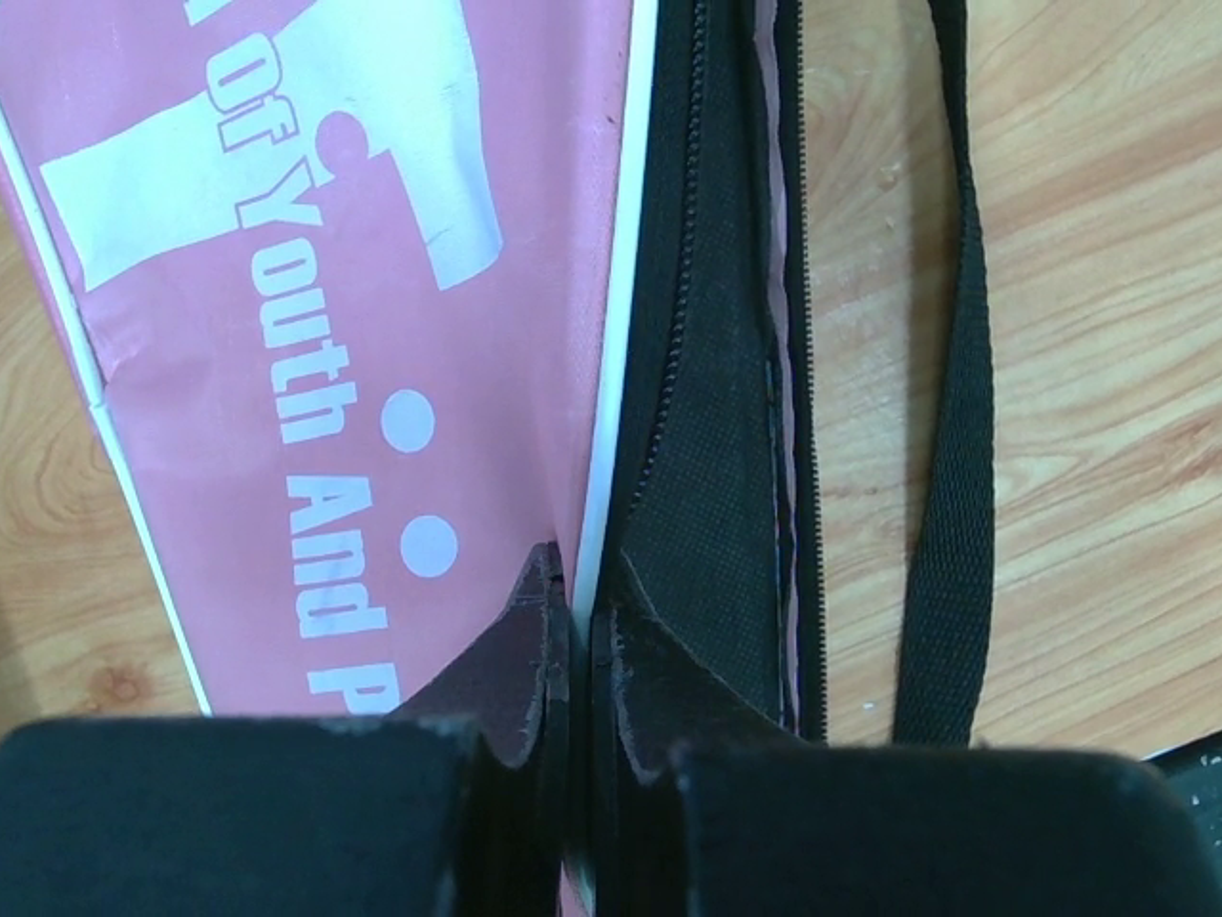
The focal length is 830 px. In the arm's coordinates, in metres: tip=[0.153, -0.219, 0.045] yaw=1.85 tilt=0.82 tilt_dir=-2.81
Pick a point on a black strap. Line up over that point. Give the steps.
Black strap: pixel (942, 631)
Spot straight below the gripper: (591, 531)
Error right in the image ≈ 0.079 m
Error up in the image ≈ -0.021 m
Image right, in the arm's axes = (cos(yaw), sin(yaw)) = (cos(1.85), sin(1.85)) = (-0.276, 0.961)
Image up, in the arm's axes = (-sin(yaw), cos(yaw)) = (-0.961, -0.276)
Move = error right × image right + error up × image up = 0.079 × (-0.276, 0.961) + (-0.021) × (-0.961, -0.276) = (-0.002, 0.082) m
Target = tip + move = (0.153, -0.219) + (-0.002, 0.082) = (0.151, -0.137) m
Distance to move = √((-0.002)² + 0.082²) = 0.082 m
Already lined up (within 0.02 m)? 0.082 ≥ 0.02, so no
